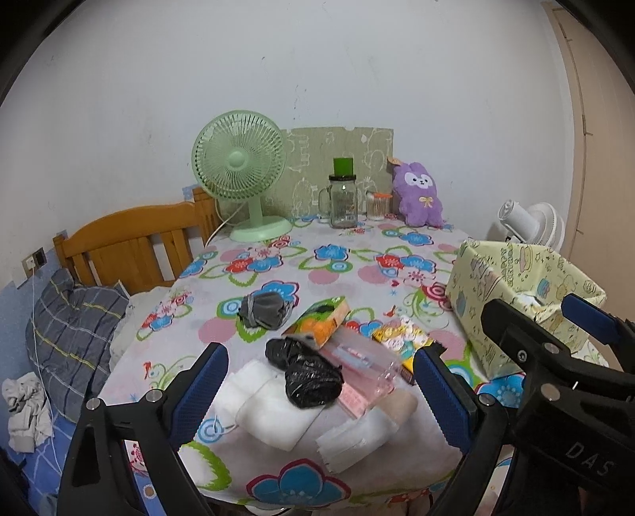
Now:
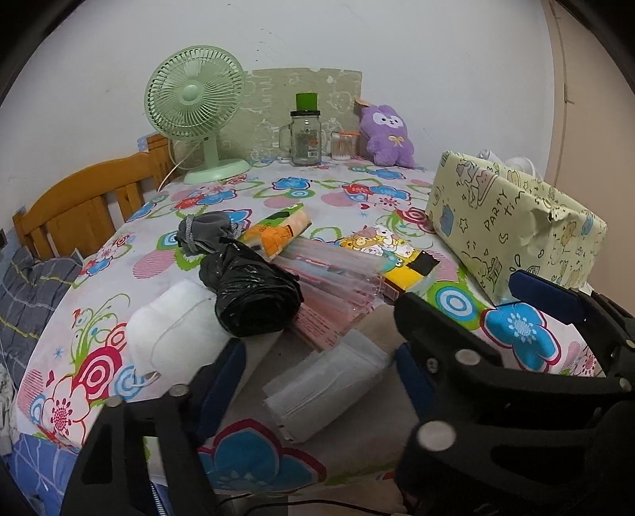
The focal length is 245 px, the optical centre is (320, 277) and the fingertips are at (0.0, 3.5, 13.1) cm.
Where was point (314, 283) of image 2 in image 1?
[352, 370]
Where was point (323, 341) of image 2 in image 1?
[356, 411]
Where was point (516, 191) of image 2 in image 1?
[512, 296]
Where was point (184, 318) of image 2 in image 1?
[259, 391]
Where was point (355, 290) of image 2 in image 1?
[380, 377]
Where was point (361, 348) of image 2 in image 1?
[381, 421]
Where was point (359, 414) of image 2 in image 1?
[374, 459]
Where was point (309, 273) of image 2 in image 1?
[349, 362]
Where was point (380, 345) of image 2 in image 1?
[394, 419]
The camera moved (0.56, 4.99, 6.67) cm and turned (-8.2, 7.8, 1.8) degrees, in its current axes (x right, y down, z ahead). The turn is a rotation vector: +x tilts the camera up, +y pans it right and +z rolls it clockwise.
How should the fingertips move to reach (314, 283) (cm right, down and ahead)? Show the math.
Match in image 1: (352, 370)
Lens distortion: too large to triangulate
Depth: about 15.7 cm
Right of the camera = (x - centre x) * depth / focal length = (314 - 320) * 15.7 / 245 = -0.4 cm
Down from the camera = (y - centre y) * depth / focal length = (283 - 277) * 15.7 / 245 = 0.4 cm
From the fingertips = (right, down, depth) - fingertips = (-0.4, 0.4, 15.7) - (0.0, 3.5, 13.1) = (-0.4, -3.1, 2.6) cm
Between the fingers? no
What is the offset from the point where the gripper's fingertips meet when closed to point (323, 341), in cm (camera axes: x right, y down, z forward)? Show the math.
Match in image 1: (356, 411)
Lens distortion: too large to triangulate
Depth: about 14.1 cm
Right of the camera = (x - centre x) * depth / focal length = (323 - 320) * 14.1 / 245 = 0.2 cm
Down from the camera = (y - centre y) * depth / focal length = (341 - 277) * 14.1 / 245 = 3.7 cm
From the fingertips = (right, down, depth) - fingertips = (0.2, 3.7, 14.1) - (0.0, 3.5, 13.1) = (0.2, 0.2, 1.0) cm
Between the fingers? maybe
